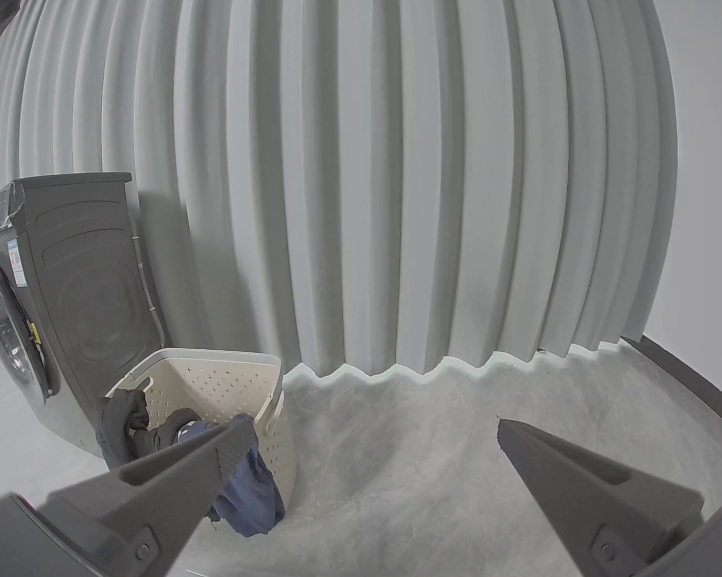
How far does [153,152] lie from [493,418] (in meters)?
1.48

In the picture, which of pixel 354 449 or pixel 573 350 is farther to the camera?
pixel 573 350

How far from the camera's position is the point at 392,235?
2.797 feet

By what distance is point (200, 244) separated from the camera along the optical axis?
82.7cm

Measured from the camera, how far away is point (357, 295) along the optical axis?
91.5 cm

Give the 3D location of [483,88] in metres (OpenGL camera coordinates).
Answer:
(0.392, 0.653, -0.683)

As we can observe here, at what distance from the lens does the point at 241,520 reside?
1.119 feet

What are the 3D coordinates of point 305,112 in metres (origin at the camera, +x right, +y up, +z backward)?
(-0.166, 0.520, -0.685)

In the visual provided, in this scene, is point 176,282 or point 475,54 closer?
point 475,54

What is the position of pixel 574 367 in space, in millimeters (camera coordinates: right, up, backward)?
(943, -353, -937)

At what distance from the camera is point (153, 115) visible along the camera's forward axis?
2.247 ft

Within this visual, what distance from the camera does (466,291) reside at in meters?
0.93

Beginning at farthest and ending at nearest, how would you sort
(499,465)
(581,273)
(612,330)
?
(612,330) → (581,273) → (499,465)

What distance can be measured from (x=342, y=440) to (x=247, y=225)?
741 millimetres

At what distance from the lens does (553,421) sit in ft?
2.29

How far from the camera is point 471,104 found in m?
0.72

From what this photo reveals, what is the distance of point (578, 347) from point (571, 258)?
0.49 metres

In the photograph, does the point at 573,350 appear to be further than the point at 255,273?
Yes

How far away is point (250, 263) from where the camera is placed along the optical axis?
34.58 inches

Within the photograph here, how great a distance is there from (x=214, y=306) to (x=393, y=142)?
0.84 meters

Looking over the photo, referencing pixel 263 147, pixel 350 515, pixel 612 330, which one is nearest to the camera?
pixel 350 515

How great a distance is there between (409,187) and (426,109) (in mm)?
251

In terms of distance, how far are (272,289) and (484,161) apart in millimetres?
831
